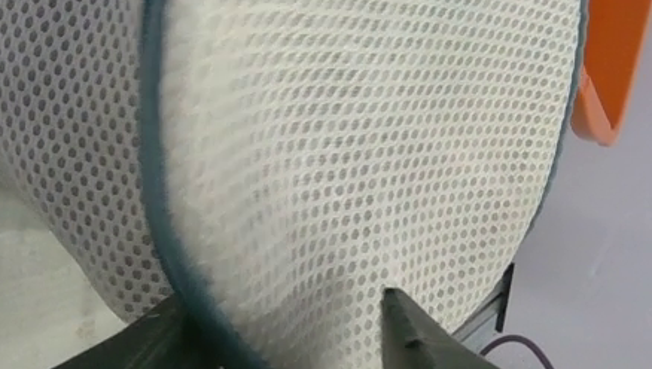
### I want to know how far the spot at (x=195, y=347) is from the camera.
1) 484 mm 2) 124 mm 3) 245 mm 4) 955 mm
2

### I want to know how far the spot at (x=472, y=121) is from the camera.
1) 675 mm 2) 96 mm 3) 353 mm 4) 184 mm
4

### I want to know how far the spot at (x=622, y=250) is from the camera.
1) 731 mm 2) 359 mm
1

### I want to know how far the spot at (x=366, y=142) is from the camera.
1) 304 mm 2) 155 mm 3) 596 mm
2

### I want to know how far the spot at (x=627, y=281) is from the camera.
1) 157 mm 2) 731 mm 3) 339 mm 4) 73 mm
2

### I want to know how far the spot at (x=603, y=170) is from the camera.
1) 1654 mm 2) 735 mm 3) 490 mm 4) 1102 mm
2

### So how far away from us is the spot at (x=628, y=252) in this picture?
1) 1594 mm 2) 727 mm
2

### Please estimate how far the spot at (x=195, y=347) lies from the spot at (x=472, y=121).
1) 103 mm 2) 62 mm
1

